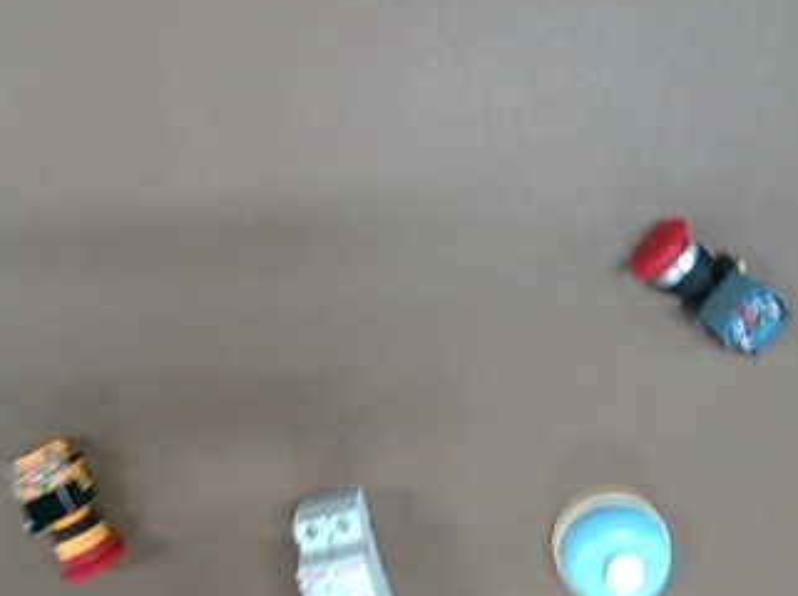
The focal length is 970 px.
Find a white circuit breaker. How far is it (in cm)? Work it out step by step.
Pixel: (346, 592)
Edge pixels: (298, 583), (378, 563)
Size in the image = sqrt((378 - 298)^2 + (583 - 563)^2) = 82 px
Actual size ≈ 4.2 cm
Distance from the camera = focal length * actual size / size in the image = 970 * 4.2 / 82 = 49.7 cm
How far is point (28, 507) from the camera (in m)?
0.529
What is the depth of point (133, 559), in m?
0.563
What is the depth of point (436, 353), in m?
0.532
